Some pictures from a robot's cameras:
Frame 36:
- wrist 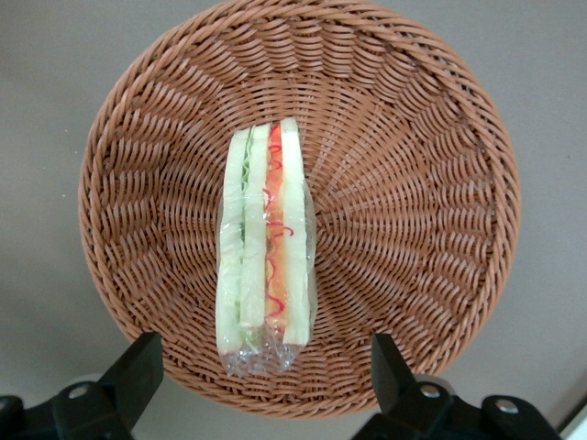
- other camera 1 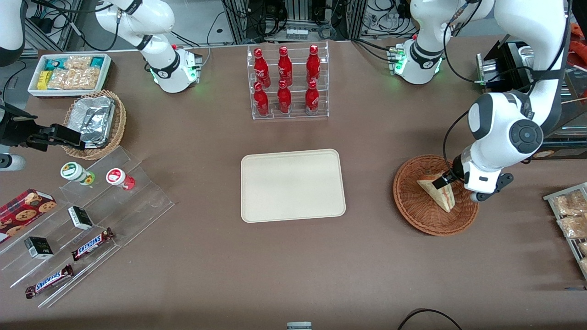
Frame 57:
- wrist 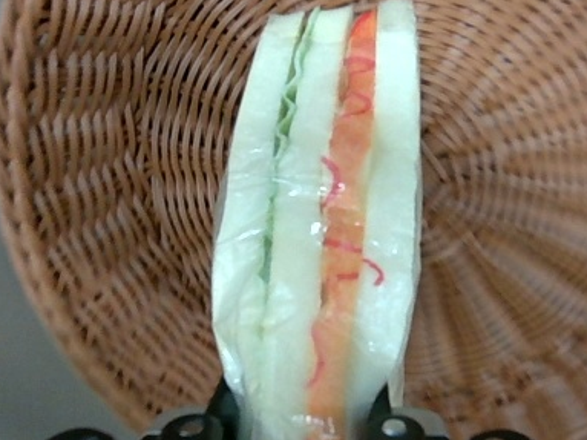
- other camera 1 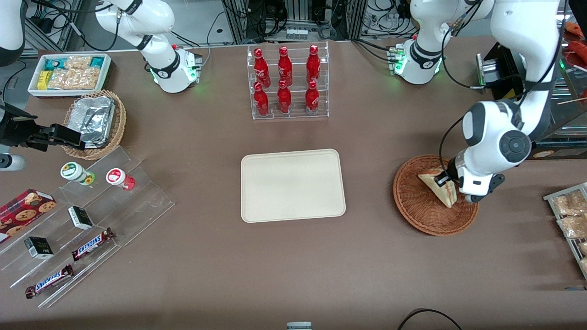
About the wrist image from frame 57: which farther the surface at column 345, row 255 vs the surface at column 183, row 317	the surface at column 183, row 317
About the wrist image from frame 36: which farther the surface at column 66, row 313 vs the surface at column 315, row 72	the surface at column 66, row 313
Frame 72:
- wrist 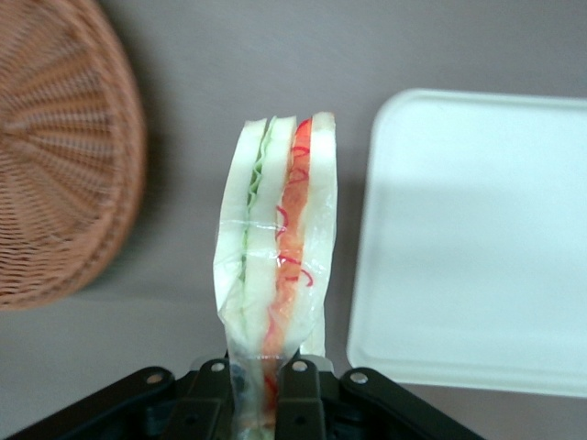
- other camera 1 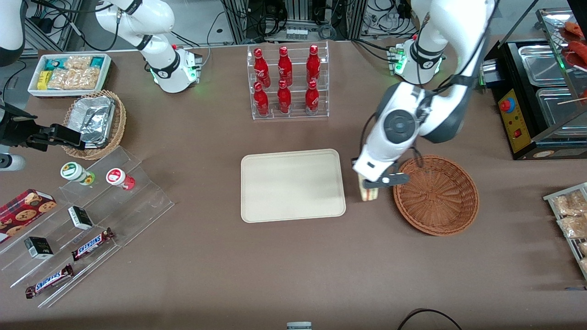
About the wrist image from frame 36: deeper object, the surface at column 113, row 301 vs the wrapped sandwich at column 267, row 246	the surface at column 113, row 301
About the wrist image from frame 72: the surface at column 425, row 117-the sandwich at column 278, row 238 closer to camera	the sandwich at column 278, row 238
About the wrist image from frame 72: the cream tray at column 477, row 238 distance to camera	30.8 cm
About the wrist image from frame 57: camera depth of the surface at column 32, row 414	33.4 cm
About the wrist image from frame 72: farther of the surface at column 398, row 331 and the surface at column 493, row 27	the surface at column 398, row 331
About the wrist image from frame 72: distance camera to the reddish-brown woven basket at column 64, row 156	29.0 cm
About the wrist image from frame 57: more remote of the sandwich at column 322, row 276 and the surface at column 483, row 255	the surface at column 483, row 255
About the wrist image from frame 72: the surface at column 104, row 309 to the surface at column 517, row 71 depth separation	7.9 cm
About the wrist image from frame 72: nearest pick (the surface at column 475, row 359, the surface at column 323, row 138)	the surface at column 323, row 138
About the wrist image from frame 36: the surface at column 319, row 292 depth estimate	28.9 cm
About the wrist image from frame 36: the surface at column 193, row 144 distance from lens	26.8 cm
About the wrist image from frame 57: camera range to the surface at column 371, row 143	14.6 cm
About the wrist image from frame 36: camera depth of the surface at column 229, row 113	26.0 cm
